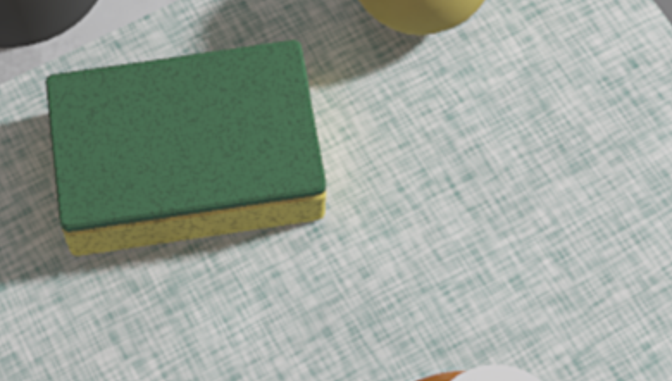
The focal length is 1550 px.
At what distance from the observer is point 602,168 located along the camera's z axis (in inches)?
23.09

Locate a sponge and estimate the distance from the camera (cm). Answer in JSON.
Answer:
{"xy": [185, 147], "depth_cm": 55.3}

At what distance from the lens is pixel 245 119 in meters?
0.558

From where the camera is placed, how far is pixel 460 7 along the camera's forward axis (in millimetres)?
573

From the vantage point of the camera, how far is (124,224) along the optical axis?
1.798 ft

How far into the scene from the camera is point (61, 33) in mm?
604

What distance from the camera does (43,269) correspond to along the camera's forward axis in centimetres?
56.5

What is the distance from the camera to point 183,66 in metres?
0.566
